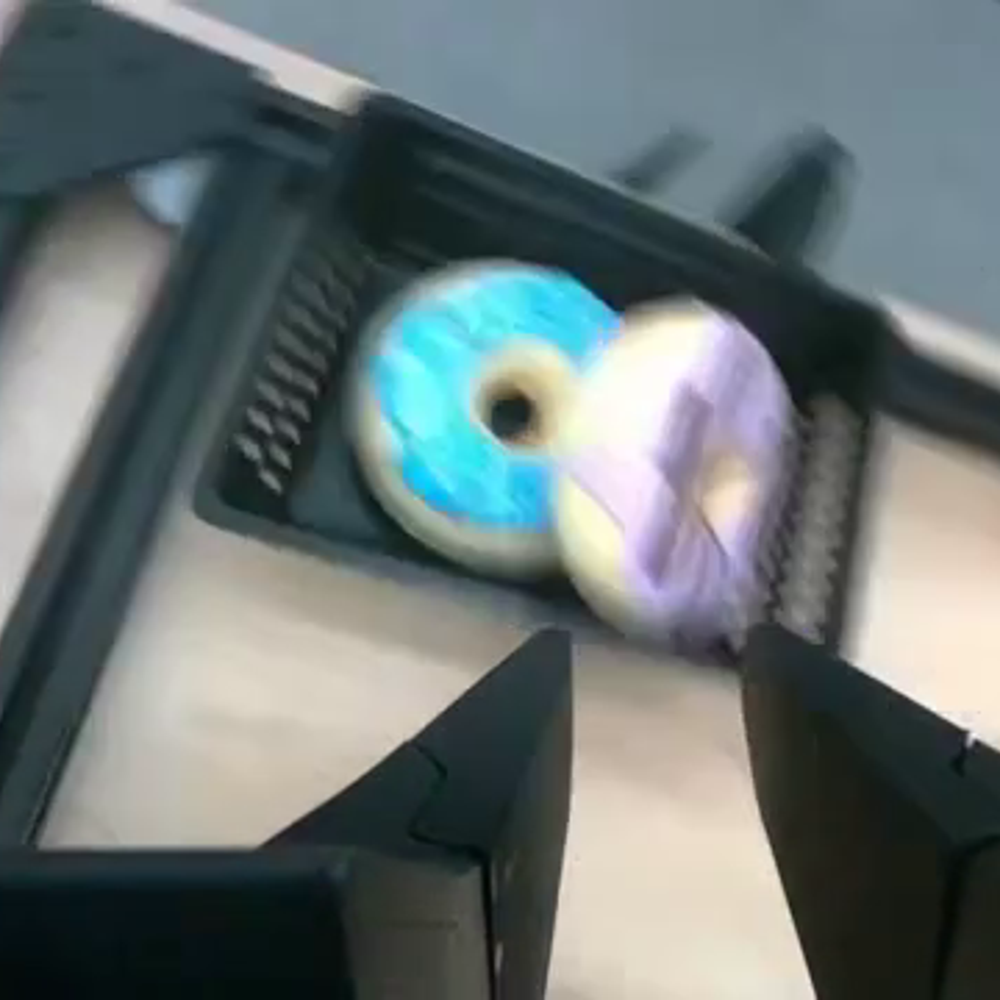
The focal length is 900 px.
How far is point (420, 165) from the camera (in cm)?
23.1
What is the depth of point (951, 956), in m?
0.059
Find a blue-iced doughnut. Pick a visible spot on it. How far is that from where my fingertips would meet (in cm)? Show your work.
Where the fingertips would meet: pixel (669, 667), depth ≈ 11.0 cm
Blue-iced doughnut: pixel (484, 343), depth ≈ 22.1 cm
Forward = object depth - fingertip depth = 22.1 - 11.0 = 11.1 cm
Right of the fingertips ≈ -3.5 cm
Down from the fingertips ≈ -6.0 cm
Distance = sqrt(forward^2 + right^2 + down^2) = sqrt(11.1^2 + (-3.5)^2 + (-6.0)^2) = 13.1 cm
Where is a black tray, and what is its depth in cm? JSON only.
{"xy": [434, 195], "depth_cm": 23.9}
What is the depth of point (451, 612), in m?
0.251
